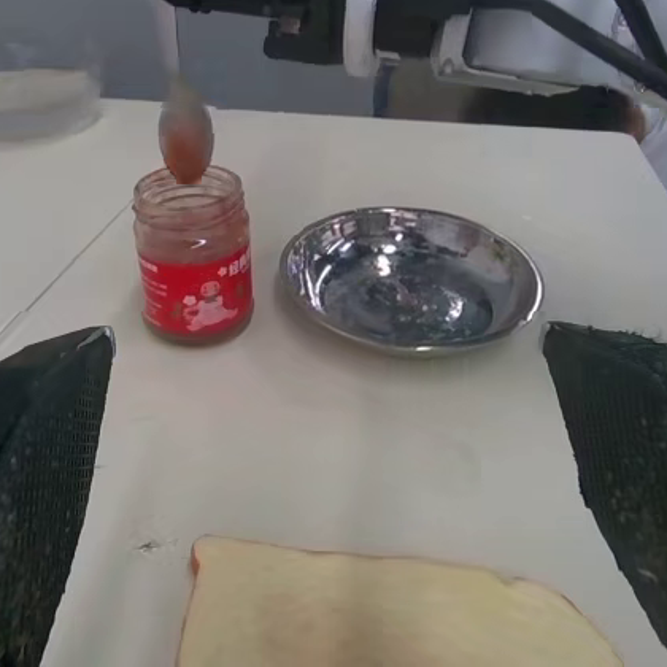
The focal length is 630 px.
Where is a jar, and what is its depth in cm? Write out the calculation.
Location: (191, 229)
Opposite edges: (189, 185), (198, 342)
Span in the image = √((198 - 189)² + (342 - 185)²) = 157 px
Physical span ≈ 7.9 cm
Distance = focal length · physical span / span in the image = 630 · 7.9 / 157 = 31.7 cm
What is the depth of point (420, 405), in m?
0.29
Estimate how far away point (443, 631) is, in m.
0.19
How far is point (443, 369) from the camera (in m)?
0.31
